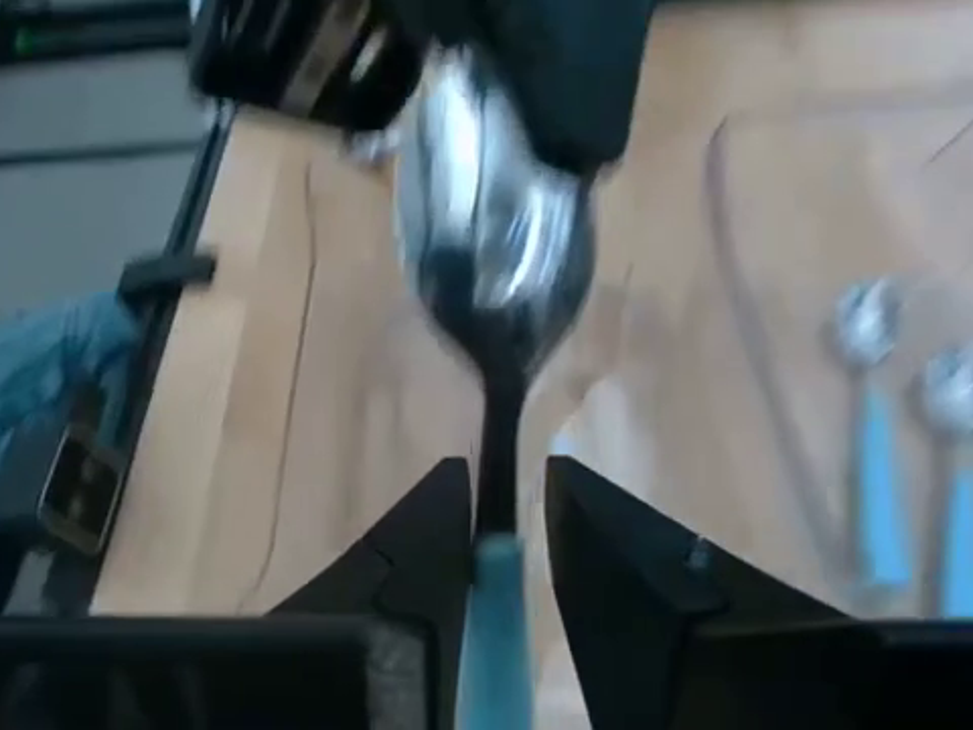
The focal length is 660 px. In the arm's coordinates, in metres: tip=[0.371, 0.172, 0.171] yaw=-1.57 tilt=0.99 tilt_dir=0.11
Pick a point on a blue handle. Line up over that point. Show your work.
Blue handle: at (967, 595)
Spot straight below the gripper: (541, 683)
Gap right in the picture ≈ 0.161 m
Gap up in the picture ≈ 0.026 m
Picture right, in the arm's axes = (cos(yaw), sin(yaw)) = (cos(-1.57), sin(-1.57)) = (0.001, -1.000)
Picture up, in the arm's axes = (-sin(yaw), cos(yaw)) = (1.000, 0.001)
Move = gap right × picture right + gap up × picture up = 0.161 × (0.001, -1.000) + 0.026 × (1.000, 0.001) = (0.026, -0.161) m
Target = tip + move = (0.371, 0.172) + (0.026, -0.161) = (0.397, 0.011) m
Distance to move = √(0.026² + (-0.161)²) = 0.163 m
Lined up already (within 0.02 m)? 0.163 ≥ 0.02, so no
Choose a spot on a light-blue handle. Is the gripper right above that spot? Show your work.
Light-blue handle: at (886, 554)
Spot straight below the gripper: (541, 683)
Gap right in the picture ≈ 0.139 m
Gap up in the picture ≈ 0.043 m
Picture right, in the arm's axes = (cos(yaw), sin(yaw)) = (cos(-1.57), sin(-1.57)) = (0.001, -1.000)
Picture up, in the arm's axes = (-sin(yaw), cos(yaw)) = (1.000, 0.001)
Move = gap right × picture right + gap up × picture up = 0.139 × (0.001, -1.000) + 0.043 × (1.000, 0.001) = (0.043, -0.139) m
Target = tip + move = (0.371, 0.172) + (0.043, -0.139) = (0.414, 0.033) m
Distance to move = √(0.043² + (-0.139)²) = 0.145 m
Lined up (within 0.02 m)? 0.145 ≥ 0.02, so no
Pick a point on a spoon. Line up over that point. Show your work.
Spoon: at (868, 313)
Spot straight below the gripper: (541, 683)
Gap right in the picture ≈ 0.171 m
Gap up in the picture ≈ 0.160 m
Picture right, in the arm's axes = (cos(yaw), sin(yaw)) = (cos(-1.57), sin(-1.57)) = (0.001, -1.000)
Picture up, in the arm's axes = (-sin(yaw), cos(yaw)) = (1.000, 0.001)
Move = gap right × picture right + gap up × picture up = 0.171 × (0.001, -1.000) + 0.160 × (1.000, 0.001) = (0.160, -0.171) m
Target = tip + move = (0.371, 0.172) + (0.160, -0.171) = (0.531, 0.001) m
Distance to move = √(0.160² + (-0.171)²) = 0.234 m
Lined up already (within 0.02 m)? 0.234 ≥ 0.02, so no
